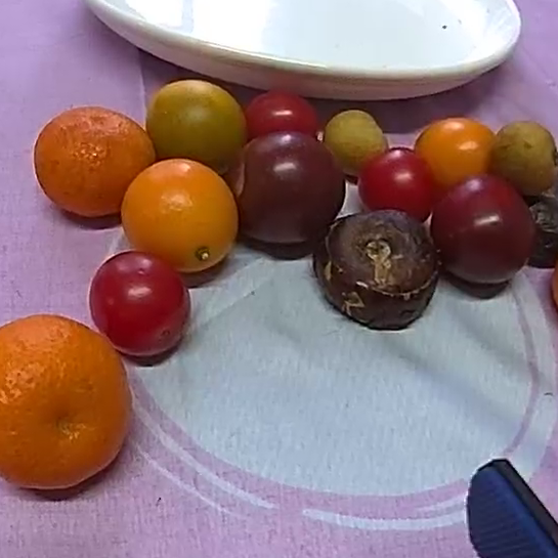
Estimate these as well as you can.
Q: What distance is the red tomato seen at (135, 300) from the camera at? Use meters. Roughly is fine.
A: 0.18
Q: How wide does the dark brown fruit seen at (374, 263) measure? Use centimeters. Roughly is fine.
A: 4
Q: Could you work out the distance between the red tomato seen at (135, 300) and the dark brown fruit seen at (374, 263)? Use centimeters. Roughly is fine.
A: 8
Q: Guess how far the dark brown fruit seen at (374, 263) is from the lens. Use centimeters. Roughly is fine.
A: 19
